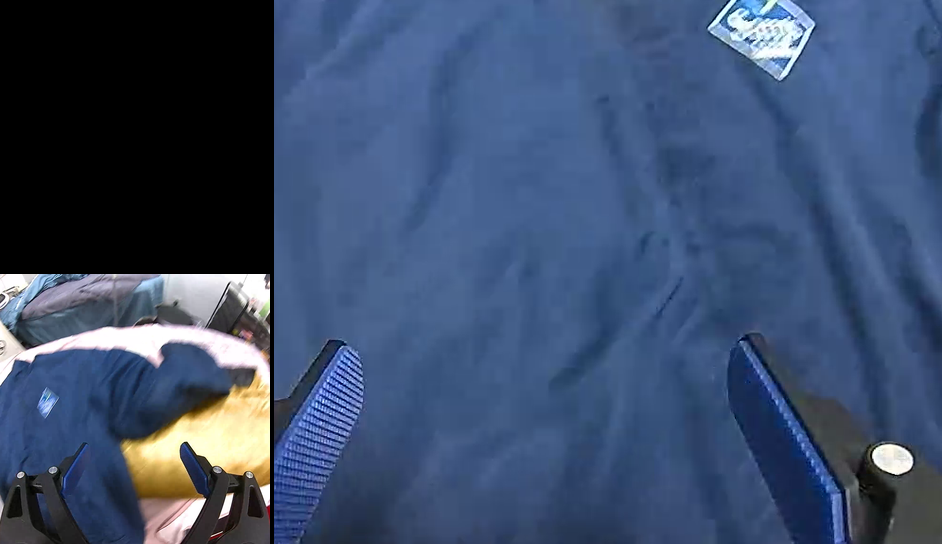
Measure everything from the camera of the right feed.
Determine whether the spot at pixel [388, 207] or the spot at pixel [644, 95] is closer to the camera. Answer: spot at pixel [388, 207]
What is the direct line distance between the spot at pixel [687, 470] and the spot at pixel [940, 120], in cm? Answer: 28
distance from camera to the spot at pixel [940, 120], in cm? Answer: 34
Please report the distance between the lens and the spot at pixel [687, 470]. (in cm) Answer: 25
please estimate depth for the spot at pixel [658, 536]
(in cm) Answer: 24
